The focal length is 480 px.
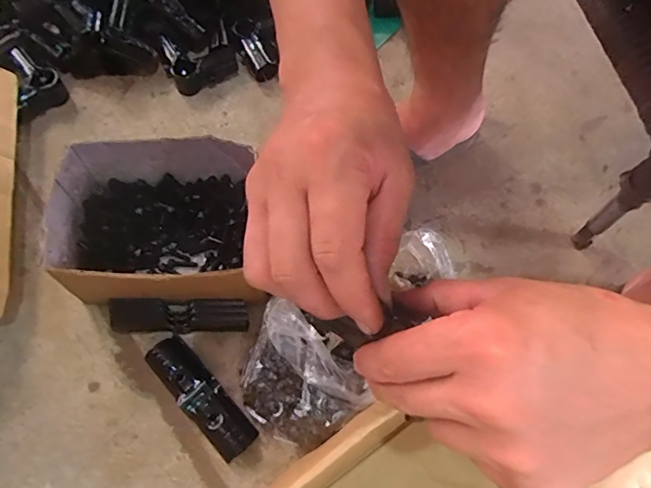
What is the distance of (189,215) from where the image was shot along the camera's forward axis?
1.717ft

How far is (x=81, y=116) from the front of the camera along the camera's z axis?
1.999 ft

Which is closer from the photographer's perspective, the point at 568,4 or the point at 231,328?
the point at 231,328

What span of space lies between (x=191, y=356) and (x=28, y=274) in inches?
8.48

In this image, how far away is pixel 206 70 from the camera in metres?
0.620

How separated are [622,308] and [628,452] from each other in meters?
0.060

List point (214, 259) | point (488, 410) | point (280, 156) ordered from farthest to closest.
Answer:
1. point (214, 259)
2. point (280, 156)
3. point (488, 410)

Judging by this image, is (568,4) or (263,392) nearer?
(263,392)

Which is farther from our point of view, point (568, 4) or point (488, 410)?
point (568, 4)

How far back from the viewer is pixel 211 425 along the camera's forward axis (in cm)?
44.1

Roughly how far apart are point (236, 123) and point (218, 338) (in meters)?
0.274

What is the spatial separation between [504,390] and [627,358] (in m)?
0.053

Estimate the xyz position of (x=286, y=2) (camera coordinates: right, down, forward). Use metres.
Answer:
(-0.023, -0.144, 0.286)

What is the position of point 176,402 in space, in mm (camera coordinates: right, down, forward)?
(-142, 151, 457)

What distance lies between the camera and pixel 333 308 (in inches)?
9.20

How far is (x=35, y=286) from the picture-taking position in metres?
0.521

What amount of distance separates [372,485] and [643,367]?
308 millimetres

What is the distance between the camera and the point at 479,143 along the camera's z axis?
601 mm

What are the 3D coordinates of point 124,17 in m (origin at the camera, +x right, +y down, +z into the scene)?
(-0.252, -0.285, 0.604)

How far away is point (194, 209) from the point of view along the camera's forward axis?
524 millimetres

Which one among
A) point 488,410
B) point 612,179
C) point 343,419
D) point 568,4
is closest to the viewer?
point 488,410

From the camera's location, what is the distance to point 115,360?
485mm

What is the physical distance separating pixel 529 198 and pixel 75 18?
64.6 centimetres
